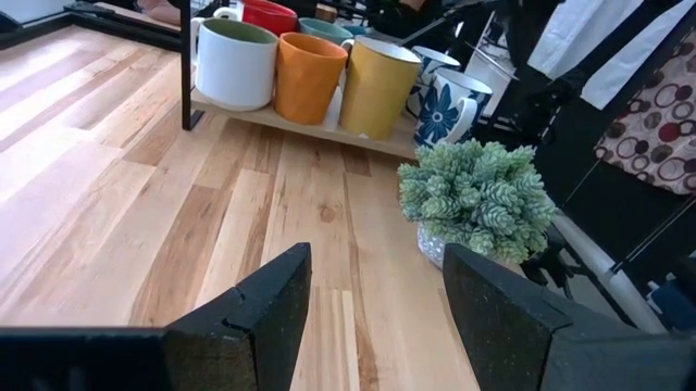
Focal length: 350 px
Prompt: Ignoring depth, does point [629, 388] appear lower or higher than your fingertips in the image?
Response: lower

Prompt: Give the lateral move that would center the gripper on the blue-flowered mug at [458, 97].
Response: 131 mm to the right

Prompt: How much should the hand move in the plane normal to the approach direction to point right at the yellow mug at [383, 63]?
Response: 29 mm to the right and 64 mm up

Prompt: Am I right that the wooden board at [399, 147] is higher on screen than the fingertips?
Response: yes

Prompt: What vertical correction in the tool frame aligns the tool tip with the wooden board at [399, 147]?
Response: 50 mm down

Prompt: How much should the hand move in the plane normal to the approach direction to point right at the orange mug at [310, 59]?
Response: 59 mm to the left and 69 mm up

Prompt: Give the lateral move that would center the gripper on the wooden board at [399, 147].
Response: 61 mm to the right

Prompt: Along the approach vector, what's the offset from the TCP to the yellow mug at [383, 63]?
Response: 367 mm

